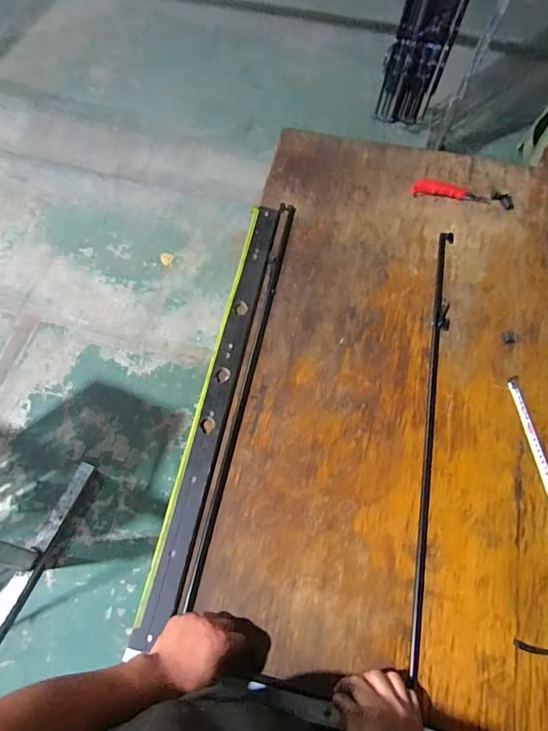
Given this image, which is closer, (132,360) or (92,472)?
(92,472)

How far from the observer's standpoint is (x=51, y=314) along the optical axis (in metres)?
1.732

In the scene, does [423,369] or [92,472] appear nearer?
[423,369]

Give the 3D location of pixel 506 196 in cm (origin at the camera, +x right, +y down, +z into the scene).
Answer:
(50.9, -36.4, 107.6)

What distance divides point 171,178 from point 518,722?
220.7 centimetres

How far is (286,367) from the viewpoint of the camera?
833 millimetres

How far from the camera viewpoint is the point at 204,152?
226.5 cm

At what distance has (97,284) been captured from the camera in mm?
1835

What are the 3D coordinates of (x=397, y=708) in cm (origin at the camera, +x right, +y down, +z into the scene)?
(14.7, 40.9, 49.9)

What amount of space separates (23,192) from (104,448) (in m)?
1.316

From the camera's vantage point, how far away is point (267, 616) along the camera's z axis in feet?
2.042

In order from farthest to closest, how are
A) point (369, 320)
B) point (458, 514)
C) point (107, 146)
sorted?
point (107, 146)
point (369, 320)
point (458, 514)

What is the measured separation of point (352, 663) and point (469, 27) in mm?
2229

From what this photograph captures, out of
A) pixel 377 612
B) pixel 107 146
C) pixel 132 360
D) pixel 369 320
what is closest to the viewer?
pixel 377 612

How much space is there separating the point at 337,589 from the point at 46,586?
1.048 m

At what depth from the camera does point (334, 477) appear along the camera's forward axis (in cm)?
73.5

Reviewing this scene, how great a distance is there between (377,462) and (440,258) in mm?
485

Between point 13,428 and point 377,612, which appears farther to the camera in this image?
point 13,428

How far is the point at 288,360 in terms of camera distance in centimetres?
84.0

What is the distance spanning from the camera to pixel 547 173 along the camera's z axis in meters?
1.123

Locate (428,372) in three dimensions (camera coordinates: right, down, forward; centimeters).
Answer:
(28.2, 1.8, 85.0)

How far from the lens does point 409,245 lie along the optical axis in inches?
39.47

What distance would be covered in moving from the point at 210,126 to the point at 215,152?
0.619 ft
